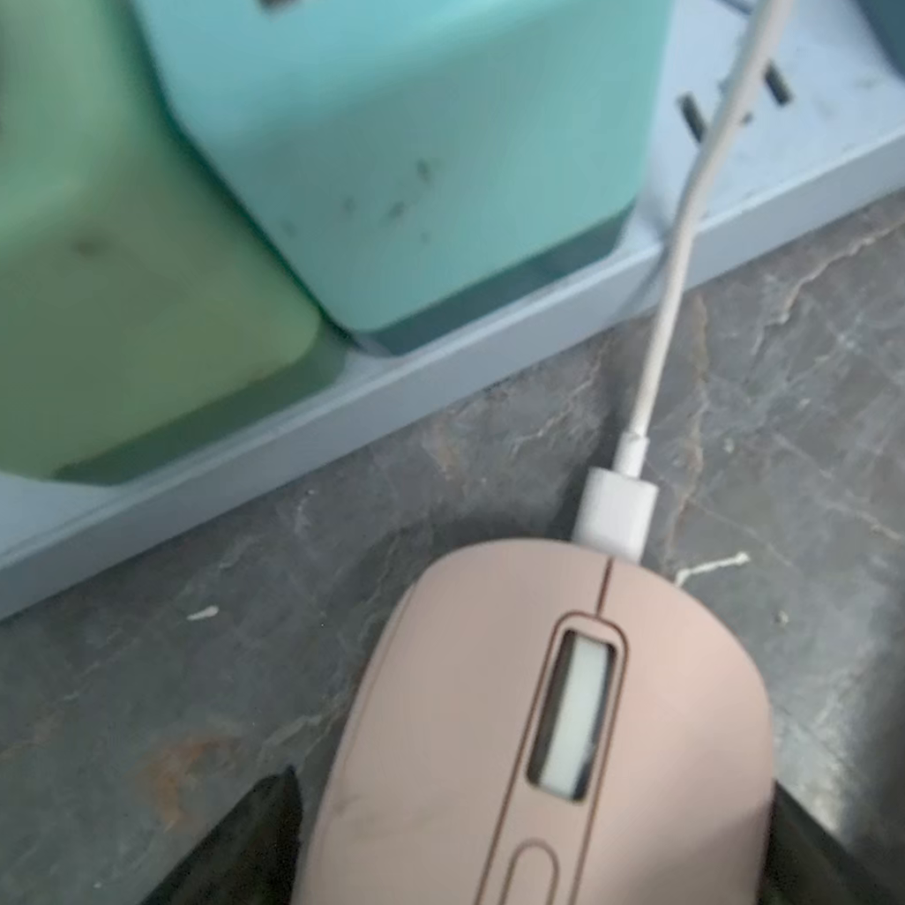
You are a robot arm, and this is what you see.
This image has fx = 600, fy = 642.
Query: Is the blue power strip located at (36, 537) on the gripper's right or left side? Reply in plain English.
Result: For the blue power strip located at (36, 537), it's left.
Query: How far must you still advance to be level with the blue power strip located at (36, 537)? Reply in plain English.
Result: 0.9 centimetres forward.
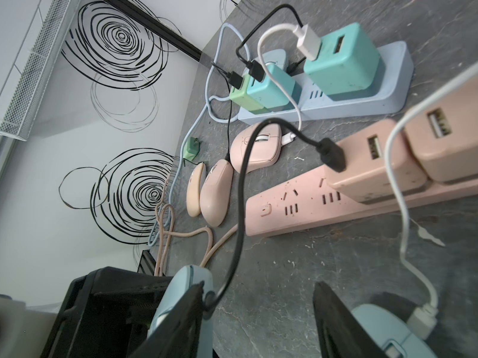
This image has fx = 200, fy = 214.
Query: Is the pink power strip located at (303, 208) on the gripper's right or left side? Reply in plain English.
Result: For the pink power strip located at (303, 208), it's right.
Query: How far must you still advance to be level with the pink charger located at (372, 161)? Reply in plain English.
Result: 2.8 centimetres forward.
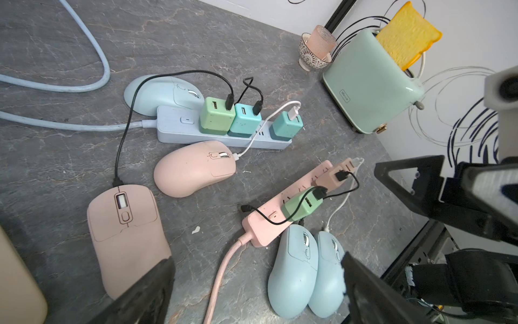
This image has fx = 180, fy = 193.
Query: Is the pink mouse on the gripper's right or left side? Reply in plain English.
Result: For the pink mouse, it's left.
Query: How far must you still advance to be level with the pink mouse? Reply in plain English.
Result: 5.8 centimetres forward.
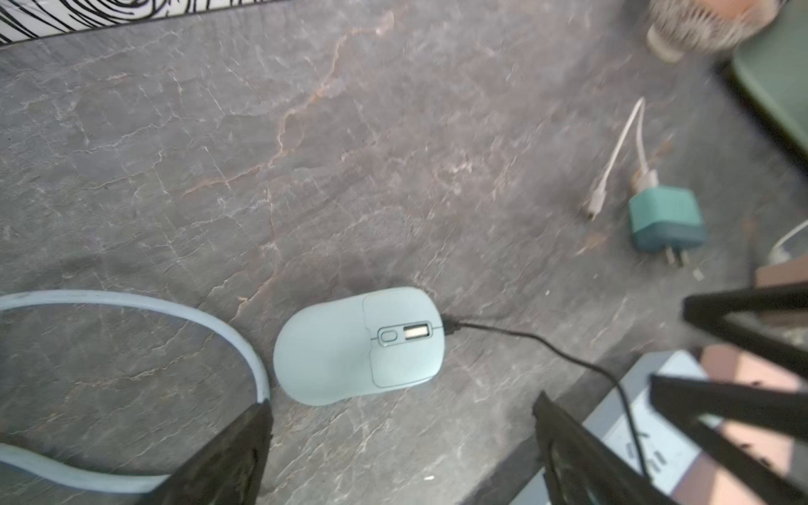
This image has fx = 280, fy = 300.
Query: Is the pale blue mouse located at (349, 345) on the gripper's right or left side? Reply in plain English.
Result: For the pale blue mouse located at (349, 345), it's left.
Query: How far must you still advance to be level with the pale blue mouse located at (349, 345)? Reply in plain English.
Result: 6.1 centimetres forward.
